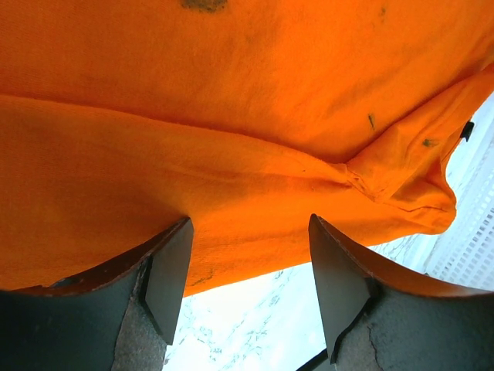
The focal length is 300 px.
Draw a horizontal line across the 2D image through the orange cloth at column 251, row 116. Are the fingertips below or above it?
below

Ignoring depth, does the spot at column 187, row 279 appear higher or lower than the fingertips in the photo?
lower

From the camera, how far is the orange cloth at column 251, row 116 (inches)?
5.6 inches

